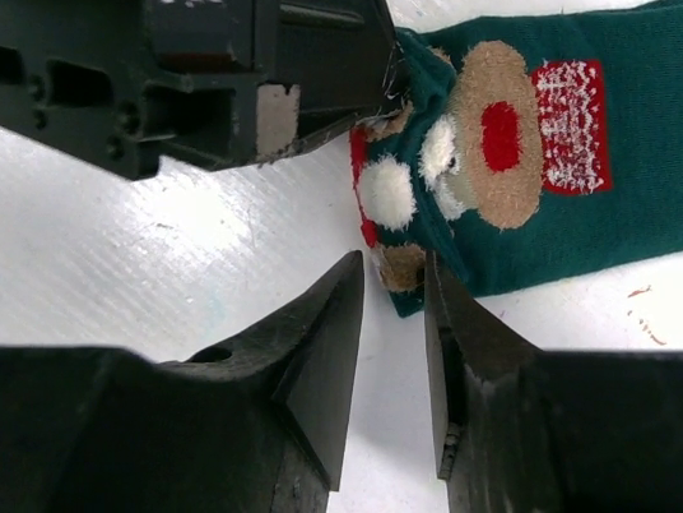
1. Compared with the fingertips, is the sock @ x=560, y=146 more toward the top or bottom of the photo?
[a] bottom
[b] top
[b] top
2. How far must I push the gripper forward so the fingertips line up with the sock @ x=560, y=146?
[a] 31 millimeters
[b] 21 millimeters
[a] 31 millimeters
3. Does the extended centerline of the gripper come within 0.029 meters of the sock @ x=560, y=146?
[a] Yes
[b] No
[b] No
